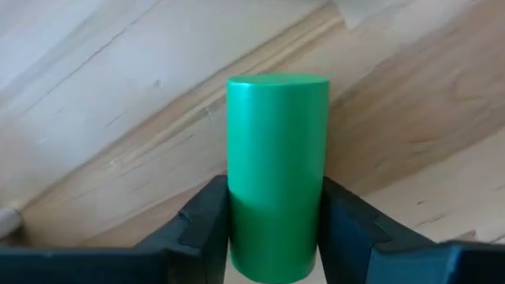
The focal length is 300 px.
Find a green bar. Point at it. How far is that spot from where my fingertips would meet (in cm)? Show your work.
Where the fingertips would meet: at (272, 191), depth ≈ 11.0 cm
Green bar: at (276, 102), depth ≈ 7.5 cm
Ahead = object depth - fingertip depth = 7.5 - 11.0 = -3.5 cm
Right of the fingertips ≈ -0.2 cm
Down from the fingertips ≈ -2.9 cm
Straight-line distance = √(ahead² + right² + down²) = √((-3.5)² + (-0.2)² + (-2.9)²) = 4.5 cm
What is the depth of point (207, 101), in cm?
10.3
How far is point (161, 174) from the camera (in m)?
0.113
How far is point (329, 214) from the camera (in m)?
0.083
